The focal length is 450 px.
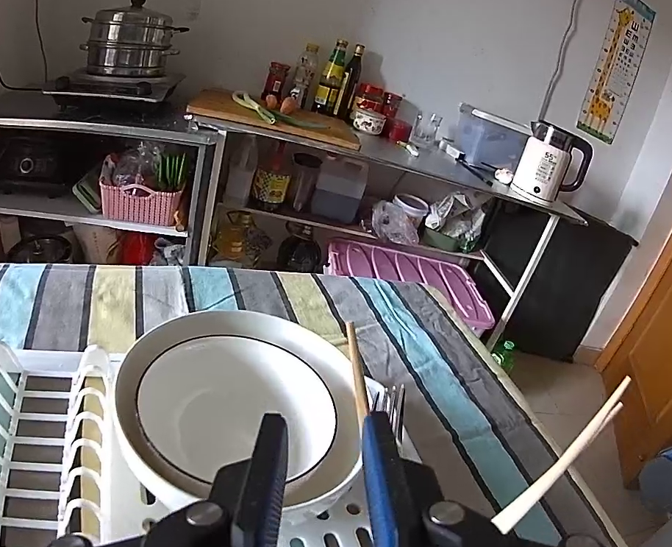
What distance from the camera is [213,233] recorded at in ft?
4.662

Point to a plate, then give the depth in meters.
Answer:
(233, 392), 0.280 meters

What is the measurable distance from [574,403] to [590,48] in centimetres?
146.9

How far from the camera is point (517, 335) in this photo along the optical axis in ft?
6.061

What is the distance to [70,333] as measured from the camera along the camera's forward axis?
34.6 centimetres

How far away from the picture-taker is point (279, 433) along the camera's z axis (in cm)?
10.8

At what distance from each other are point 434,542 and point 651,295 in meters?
2.190

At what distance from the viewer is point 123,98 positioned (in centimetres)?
93.9

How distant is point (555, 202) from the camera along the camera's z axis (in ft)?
4.338

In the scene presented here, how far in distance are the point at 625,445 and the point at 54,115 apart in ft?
7.240

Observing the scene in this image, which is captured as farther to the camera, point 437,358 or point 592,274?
point 592,274

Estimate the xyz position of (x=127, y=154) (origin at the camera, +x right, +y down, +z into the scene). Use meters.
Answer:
(-0.543, -0.320, 1.074)

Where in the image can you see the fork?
[388,404]

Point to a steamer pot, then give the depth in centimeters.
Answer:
[127,35], 97.6 centimeters

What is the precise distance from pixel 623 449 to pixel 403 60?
1.683 meters

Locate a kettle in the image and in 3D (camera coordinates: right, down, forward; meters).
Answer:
(549, 161), at (0.620, -0.333, 1.187)

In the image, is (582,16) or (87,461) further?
(582,16)

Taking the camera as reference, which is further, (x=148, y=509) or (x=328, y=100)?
(x=328, y=100)

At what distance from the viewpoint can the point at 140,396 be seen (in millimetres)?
230

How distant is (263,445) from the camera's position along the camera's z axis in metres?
0.101

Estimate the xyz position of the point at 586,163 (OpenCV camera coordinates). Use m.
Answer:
(0.763, -0.347, 1.206)
